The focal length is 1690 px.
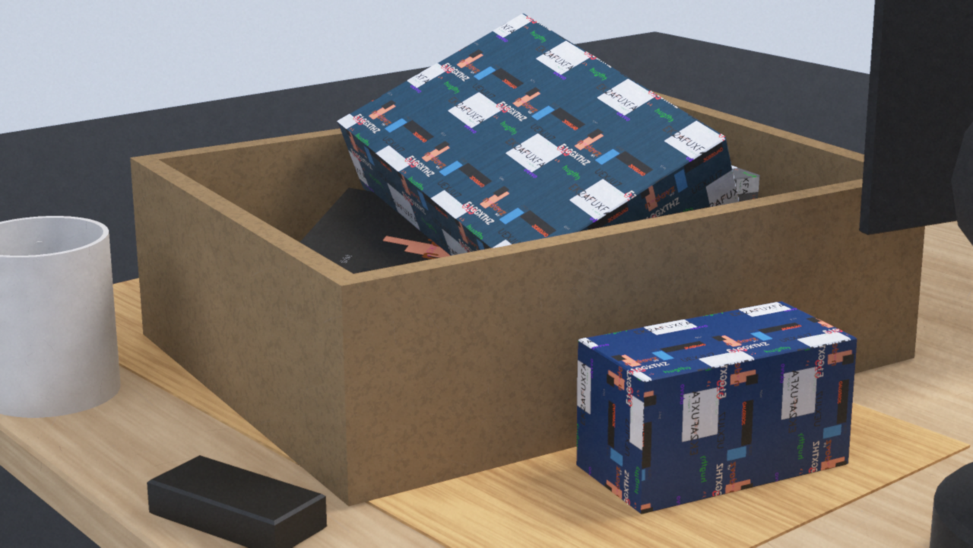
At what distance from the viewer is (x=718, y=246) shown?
956 millimetres

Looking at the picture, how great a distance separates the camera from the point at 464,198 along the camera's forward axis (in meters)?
1.00

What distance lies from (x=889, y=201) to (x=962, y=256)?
35.6 centimetres

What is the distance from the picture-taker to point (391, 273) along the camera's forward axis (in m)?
0.85

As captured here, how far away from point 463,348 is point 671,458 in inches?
4.80

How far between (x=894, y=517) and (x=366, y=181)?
1.414ft

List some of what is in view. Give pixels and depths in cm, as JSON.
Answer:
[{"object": "mug", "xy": [56, 317], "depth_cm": 97.1}]

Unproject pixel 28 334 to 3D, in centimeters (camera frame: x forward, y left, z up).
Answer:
(97.1, 26.4, -3.5)

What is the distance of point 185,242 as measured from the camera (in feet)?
3.33

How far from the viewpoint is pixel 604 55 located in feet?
22.42

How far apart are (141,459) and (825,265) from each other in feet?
1.35

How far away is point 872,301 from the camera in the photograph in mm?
1033

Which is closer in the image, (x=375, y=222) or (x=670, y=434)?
(x=670, y=434)

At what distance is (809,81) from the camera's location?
20.784 feet

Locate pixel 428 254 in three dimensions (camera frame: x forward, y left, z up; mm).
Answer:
(1042, 36, 12)

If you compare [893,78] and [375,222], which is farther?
[375,222]

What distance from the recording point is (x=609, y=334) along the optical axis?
89.8 centimetres

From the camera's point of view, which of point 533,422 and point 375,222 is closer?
point 533,422
